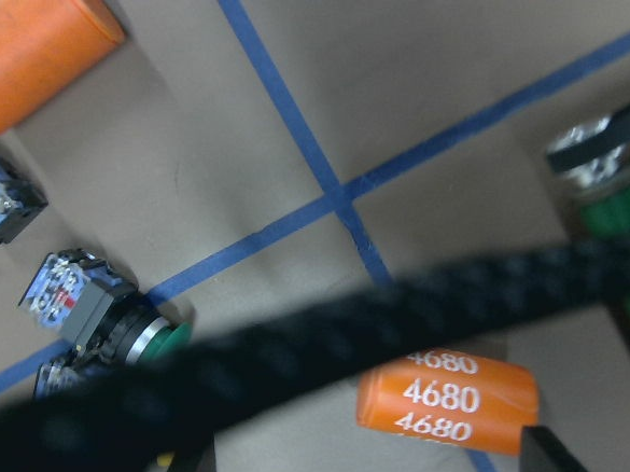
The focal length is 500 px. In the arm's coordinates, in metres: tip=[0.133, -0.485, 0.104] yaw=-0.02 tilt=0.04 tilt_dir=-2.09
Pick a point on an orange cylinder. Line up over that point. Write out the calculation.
Orange cylinder: pixel (443, 396)
Where the gripper would land: (351, 340)
Offset right in the picture ≈ 0.040 m
Offset up in the picture ≈ -0.016 m
Picture right, in the arm's axes = (cos(yaw), sin(yaw)) = (cos(-0.02), sin(-0.02)) = (1.000, -0.020)
Picture up, in the arm's axes = (-sin(yaw), cos(yaw)) = (0.020, 1.000)
Move = offset right · picture right + offset up · picture up = 0.040 · (1.000, -0.020) + (-0.016) · (0.020, 1.000) = (0.040, -0.017) m
New position = tip + move = (0.133, -0.485) + (0.040, -0.017) = (0.173, -0.502) m
Distance to move = √(0.040² + (-0.017)²) = 0.043 m
Lined up before moving (within 0.02 m)? 0.043 ≥ 0.02, so no
